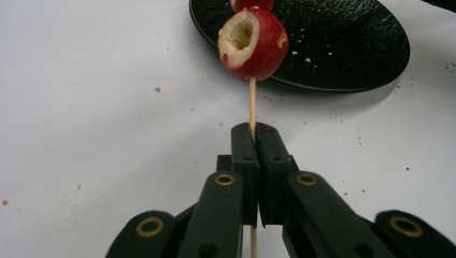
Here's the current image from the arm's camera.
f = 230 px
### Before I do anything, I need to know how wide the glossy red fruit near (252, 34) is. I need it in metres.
0.026 m.

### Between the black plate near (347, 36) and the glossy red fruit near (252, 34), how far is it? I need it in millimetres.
188 mm.

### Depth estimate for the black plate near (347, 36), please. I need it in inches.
9.1 in.

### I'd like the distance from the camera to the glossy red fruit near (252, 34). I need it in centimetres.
8.9 cm.

